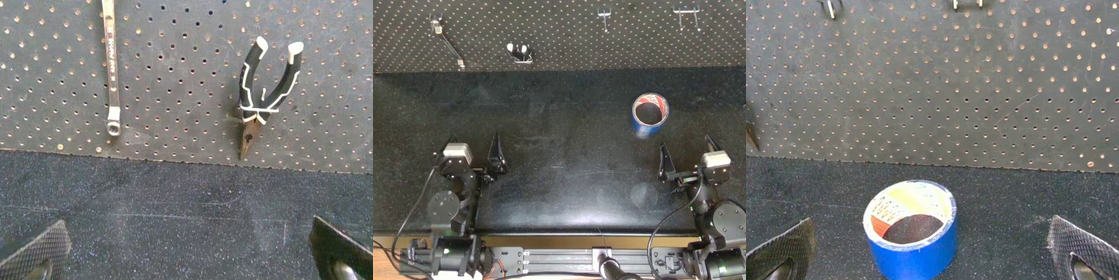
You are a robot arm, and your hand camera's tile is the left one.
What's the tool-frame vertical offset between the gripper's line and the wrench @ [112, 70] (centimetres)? Up by 1.7cm
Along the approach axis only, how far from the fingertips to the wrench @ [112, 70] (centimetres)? Approximately 21.9cm
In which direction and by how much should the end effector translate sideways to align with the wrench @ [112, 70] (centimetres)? Left by 9.7cm
